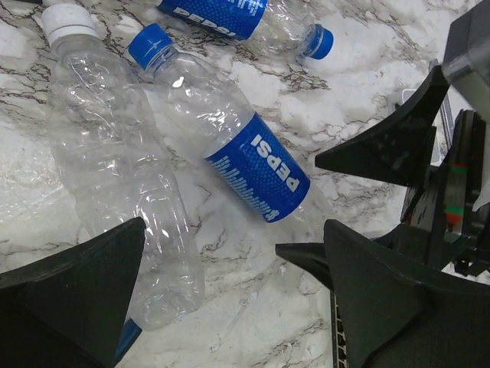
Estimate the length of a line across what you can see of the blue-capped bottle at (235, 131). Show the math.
Real size ~ 5.2 cm
Opposite edges: (205, 157), (257, 114)
Size in pixels = sqrt((257 - 205)**2 + (157 - 114)**2) = 67 px
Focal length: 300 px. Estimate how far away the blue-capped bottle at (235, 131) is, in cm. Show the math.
Depth = focal length * real size / size in pixels = 300 * 5.2 / 67 = 23.3 cm
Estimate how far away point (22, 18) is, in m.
0.206
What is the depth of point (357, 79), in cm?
37.2
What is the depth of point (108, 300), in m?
0.109
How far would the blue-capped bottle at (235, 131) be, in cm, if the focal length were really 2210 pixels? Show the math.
Depth = focal length * real size / size in pixels = 2210 * 5.2 / 67 = 171.5 cm
